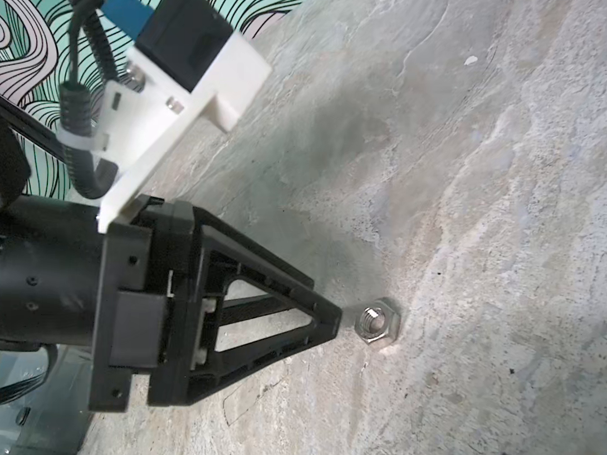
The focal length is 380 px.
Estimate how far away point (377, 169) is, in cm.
26.4
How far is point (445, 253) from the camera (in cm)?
20.4
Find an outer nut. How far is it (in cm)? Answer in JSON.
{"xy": [378, 319], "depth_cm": 20.2}
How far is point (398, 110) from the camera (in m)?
0.279
